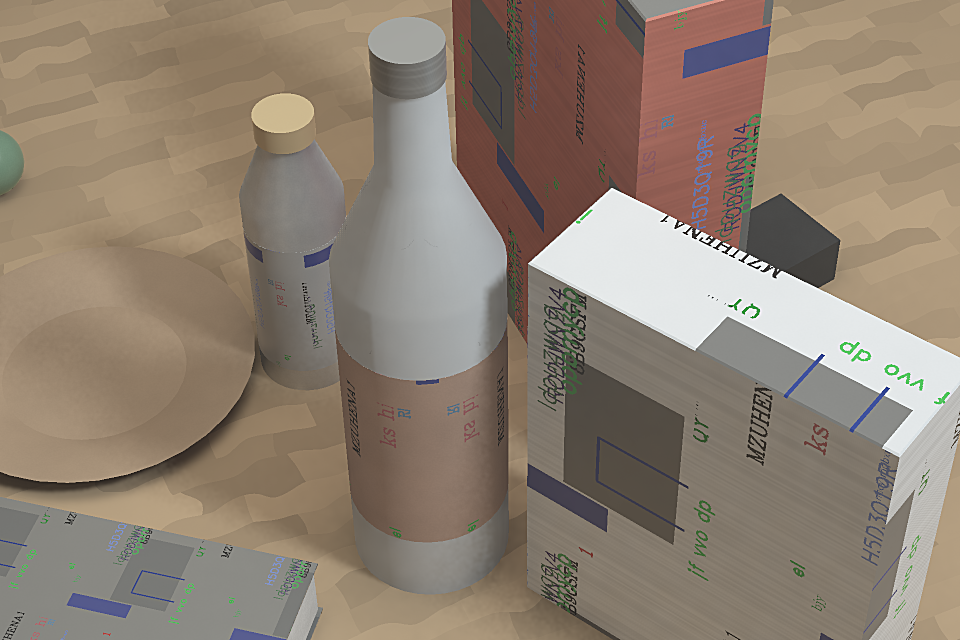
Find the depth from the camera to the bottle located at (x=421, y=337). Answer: The bottle located at (x=421, y=337) sits about 820 millimeters away.
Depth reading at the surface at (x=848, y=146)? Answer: Close to 1174 millimeters.
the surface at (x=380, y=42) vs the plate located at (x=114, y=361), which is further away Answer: The plate located at (x=114, y=361), it's more distant.
